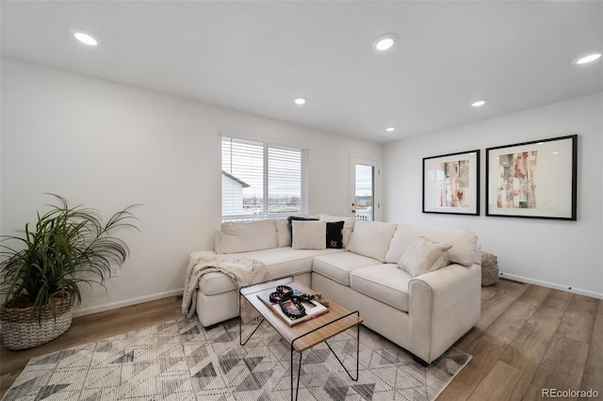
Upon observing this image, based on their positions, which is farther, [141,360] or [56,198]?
[56,198]

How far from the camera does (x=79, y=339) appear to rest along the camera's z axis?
6.21ft

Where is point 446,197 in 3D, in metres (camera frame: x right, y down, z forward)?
(2.61, -0.06, 4.03)

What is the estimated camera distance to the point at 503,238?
3.39m

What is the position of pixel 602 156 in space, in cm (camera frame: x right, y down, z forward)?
(356, -52, 264)

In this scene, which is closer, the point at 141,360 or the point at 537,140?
the point at 141,360

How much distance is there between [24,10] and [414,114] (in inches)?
158

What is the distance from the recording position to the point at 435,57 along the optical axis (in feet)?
6.52

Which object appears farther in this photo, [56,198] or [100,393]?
[56,198]

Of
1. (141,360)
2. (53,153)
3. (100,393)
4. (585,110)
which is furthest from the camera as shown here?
(585,110)

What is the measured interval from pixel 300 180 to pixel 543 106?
3541 millimetres

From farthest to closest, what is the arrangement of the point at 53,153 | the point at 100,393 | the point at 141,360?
the point at 53,153 > the point at 141,360 > the point at 100,393

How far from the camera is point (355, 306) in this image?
2.09 metres

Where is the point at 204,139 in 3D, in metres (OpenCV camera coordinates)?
(-1.28, -0.80, 2.95)

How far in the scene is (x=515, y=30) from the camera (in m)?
1.67

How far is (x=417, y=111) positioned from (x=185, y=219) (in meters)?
3.53

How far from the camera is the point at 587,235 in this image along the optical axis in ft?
9.07

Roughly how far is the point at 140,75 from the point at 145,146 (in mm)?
733

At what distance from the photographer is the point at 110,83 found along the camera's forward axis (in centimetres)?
241

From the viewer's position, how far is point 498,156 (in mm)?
3398

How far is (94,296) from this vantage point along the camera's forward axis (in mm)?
2348

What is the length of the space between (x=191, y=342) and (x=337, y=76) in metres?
2.81

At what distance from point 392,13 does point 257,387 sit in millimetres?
2608
